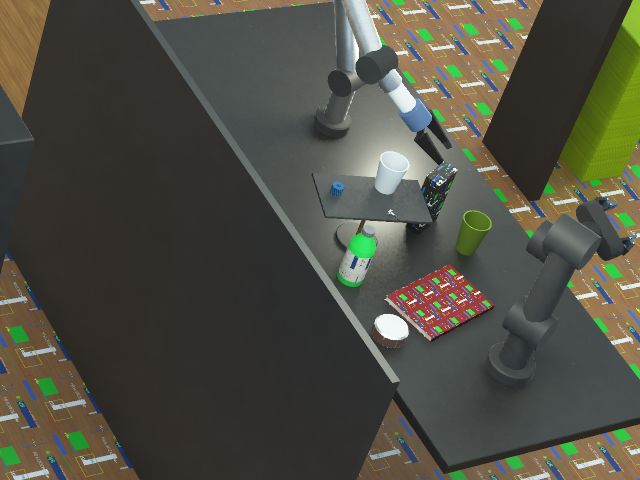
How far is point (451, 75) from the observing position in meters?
7.15

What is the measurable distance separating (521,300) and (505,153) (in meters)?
1.89

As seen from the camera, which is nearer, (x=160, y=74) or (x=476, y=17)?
(x=160, y=74)

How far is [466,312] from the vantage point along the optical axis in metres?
5.20

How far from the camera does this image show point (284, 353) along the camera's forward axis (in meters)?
4.78

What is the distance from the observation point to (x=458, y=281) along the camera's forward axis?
17.290ft

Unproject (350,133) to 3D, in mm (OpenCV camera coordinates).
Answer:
(79, -276, 5603)

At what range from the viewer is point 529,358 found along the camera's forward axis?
16.607 feet

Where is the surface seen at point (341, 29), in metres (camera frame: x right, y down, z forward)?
(0.054, -0.526, 5.405)

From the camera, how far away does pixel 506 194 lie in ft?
22.19

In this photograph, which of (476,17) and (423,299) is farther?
(476,17)

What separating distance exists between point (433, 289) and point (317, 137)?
0.58 meters

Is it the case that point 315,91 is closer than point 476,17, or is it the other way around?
point 315,91

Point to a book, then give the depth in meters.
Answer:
(439, 303), 5.191 meters

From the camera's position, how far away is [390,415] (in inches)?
232.31

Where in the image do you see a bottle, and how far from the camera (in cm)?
(357, 257), 510.6 cm

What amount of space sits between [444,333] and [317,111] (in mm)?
772

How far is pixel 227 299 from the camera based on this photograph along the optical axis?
495.5 cm

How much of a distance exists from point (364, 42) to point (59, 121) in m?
0.85
